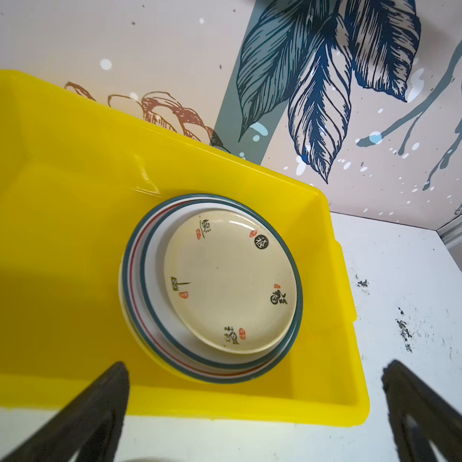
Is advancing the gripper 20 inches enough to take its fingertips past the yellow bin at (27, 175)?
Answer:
yes
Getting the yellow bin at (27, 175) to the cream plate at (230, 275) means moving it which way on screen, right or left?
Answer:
right
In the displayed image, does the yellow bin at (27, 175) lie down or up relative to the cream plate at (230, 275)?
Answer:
up
